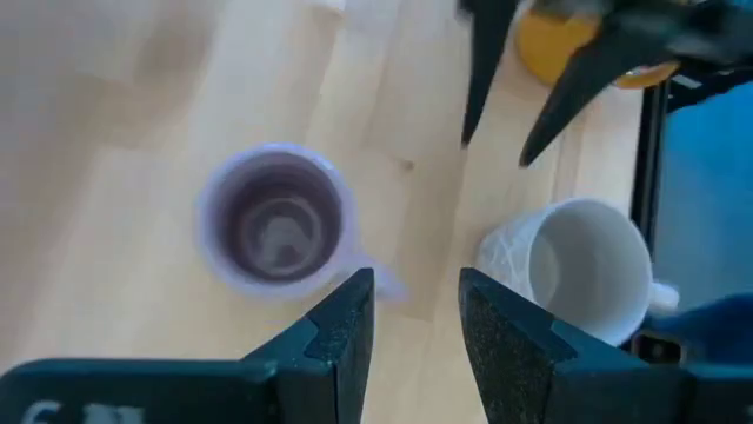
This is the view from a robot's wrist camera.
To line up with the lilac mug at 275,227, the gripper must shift left.
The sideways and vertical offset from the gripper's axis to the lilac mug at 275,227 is 91 mm to the left and 53 mm down.
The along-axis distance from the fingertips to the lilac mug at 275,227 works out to 175 mm.
